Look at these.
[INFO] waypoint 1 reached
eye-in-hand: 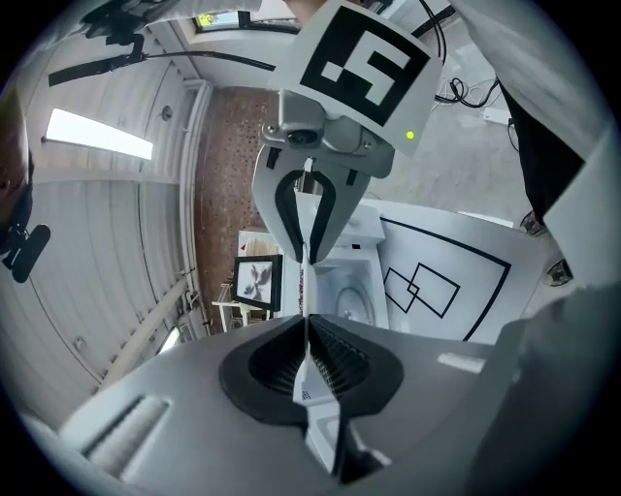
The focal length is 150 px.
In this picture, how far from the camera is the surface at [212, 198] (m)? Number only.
2.30
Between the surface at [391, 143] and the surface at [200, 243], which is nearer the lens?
surface at [391, 143]
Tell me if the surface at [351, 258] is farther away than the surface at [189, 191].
no
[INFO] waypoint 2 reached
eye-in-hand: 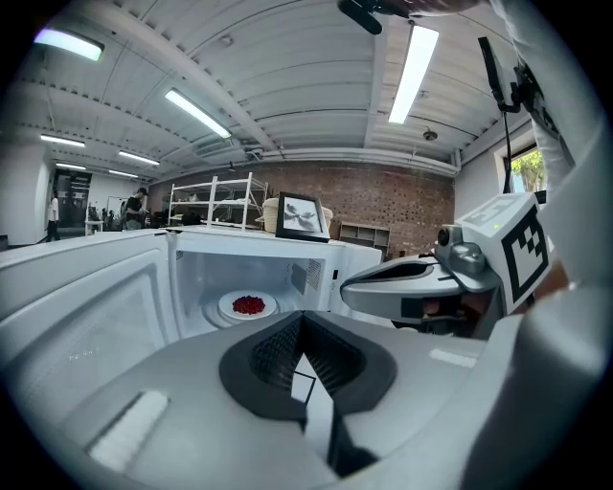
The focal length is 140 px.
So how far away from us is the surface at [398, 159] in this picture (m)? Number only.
2.09
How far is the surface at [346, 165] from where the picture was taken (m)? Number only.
2.60
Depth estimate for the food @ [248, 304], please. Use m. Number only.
0.36
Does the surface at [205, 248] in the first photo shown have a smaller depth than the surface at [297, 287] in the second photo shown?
no
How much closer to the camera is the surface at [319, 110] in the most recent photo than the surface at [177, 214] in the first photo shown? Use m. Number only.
0.40
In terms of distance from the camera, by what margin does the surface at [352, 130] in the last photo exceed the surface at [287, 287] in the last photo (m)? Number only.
1.53
